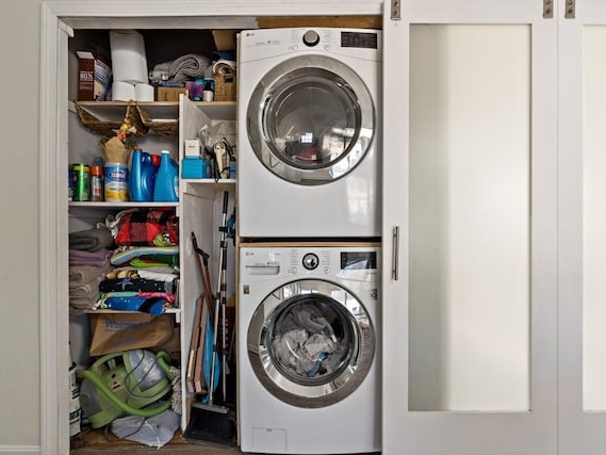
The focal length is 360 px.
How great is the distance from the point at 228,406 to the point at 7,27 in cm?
202

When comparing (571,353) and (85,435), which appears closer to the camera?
(571,353)

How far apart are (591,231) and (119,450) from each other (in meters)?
2.35

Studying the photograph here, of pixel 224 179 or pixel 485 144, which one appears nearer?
pixel 485 144

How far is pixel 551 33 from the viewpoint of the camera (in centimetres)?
149

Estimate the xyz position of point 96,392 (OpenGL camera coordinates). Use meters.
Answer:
(-1.08, -0.86, -1.89)

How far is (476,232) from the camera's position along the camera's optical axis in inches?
60.8

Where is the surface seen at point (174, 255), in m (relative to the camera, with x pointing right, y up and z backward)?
(-0.66, -0.14, -1.85)

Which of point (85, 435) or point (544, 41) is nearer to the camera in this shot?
point (544, 41)

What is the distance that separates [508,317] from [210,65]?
2.04 metres

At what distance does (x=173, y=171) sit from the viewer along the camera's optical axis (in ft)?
6.09

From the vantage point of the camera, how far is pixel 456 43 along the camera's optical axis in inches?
60.6

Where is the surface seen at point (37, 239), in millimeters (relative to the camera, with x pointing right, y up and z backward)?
(-1153, -51, -1585)

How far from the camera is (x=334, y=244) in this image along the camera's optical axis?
1.58 metres

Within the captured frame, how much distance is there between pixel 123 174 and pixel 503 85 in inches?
72.7

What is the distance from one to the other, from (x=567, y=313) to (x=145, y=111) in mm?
2338

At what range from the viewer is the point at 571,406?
1501 mm

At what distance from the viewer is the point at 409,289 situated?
5.08ft

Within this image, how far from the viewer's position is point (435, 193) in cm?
155

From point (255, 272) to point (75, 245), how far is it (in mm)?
969

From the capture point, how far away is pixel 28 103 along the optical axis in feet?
5.19
